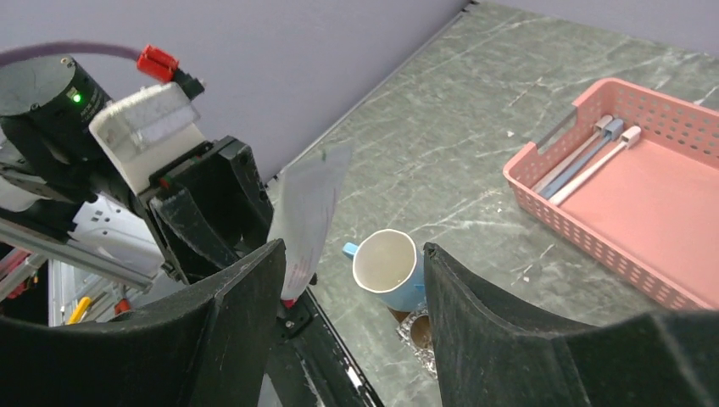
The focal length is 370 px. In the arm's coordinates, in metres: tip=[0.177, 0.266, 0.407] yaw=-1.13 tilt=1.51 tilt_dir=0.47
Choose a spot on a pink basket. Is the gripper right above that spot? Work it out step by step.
Pink basket: pixel (585, 237)
Going straight down, the gripper lands at: (500, 393)
Error right in the picture ≈ 0.139 m
Error up in the picture ≈ 0.153 m
Picture right, in the arm's axes = (cos(yaw), sin(yaw)) = (cos(-1.13), sin(-1.13)) = (0.427, -0.904)
Picture up, in the arm's axes = (-sin(yaw), cos(yaw)) = (0.904, 0.427)
Move = error right * picture right + error up * picture up = 0.139 * (0.427, -0.904) + 0.153 * (0.904, 0.427) = (0.198, -0.060) m
New position = tip + move = (0.177, 0.266) + (0.198, -0.060) = (0.375, 0.206) m
Length of the move = sqrt(0.198^2 + (-0.060)^2) = 0.207 m
Lined up (within 0.02 m)? 0.207 >= 0.02, so no
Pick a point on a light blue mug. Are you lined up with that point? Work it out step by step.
Light blue mug: pixel (388, 266)
Going straight down, the gripper lands at: (500, 393)
Error right in the picture ≈ -0.101 m
Error up in the picture ≈ 0.145 m
Picture right, in the arm's axes = (cos(yaw), sin(yaw)) = (cos(-1.13), sin(-1.13)) = (0.427, -0.904)
Picture up, in the arm's axes = (-sin(yaw), cos(yaw)) = (0.904, 0.427)
Move = error right * picture right + error up * picture up = -0.101 * (0.427, -0.904) + 0.145 * (0.904, 0.427) = (0.088, 0.153) m
New position = tip + move = (0.177, 0.266) + (0.088, 0.153) = (0.265, 0.419) m
Length of the move = sqrt(0.088^2 + 0.153^2) = 0.177 m
Lined up (within 0.02 m)? 0.177 >= 0.02, so no
